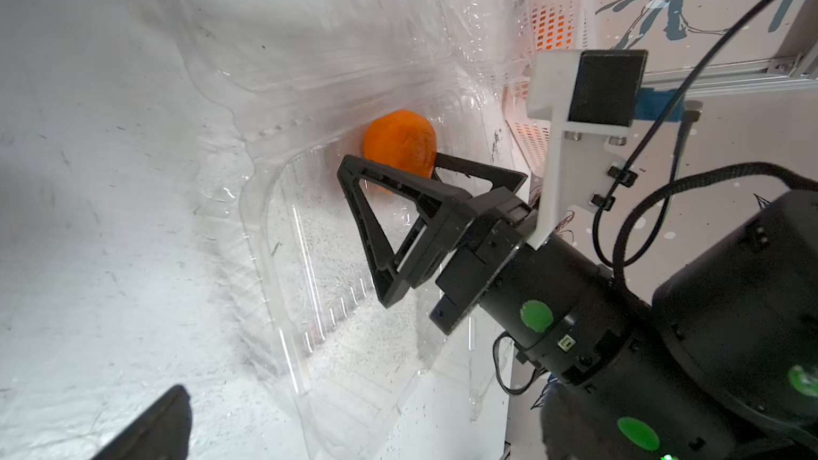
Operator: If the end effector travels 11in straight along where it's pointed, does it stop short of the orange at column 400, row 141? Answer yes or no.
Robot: no
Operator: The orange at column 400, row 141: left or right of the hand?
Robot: Right, as far as I can tell.
